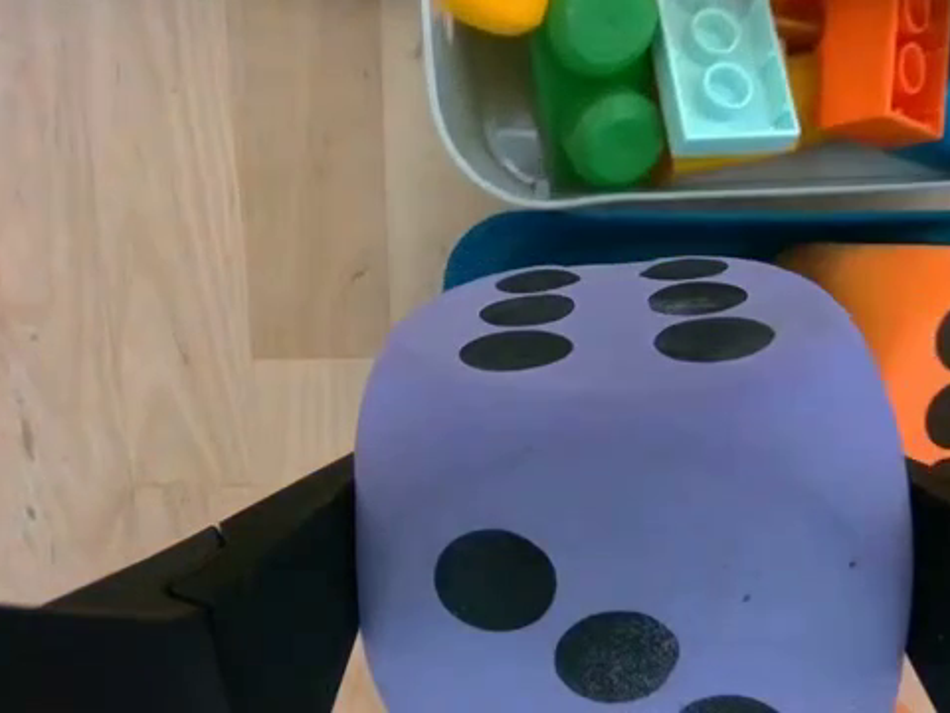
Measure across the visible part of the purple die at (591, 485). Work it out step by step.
Real size ≈ 6.8 cm
Edges: (357, 485), (905, 485)
Apparent size = 905 - 357 = 548 px
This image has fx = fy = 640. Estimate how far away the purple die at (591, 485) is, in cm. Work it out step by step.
Distance from the camera = focal length × real size / apparent size = 640 × 6.8 / 548 = 7.9 cm
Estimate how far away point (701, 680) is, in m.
0.075
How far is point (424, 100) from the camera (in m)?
0.207
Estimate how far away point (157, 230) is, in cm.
21.0
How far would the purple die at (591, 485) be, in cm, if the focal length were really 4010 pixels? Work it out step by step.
Distance from the camera = focal length × real size / apparent size = 4010 × 6.8 / 548 = 49.8 cm
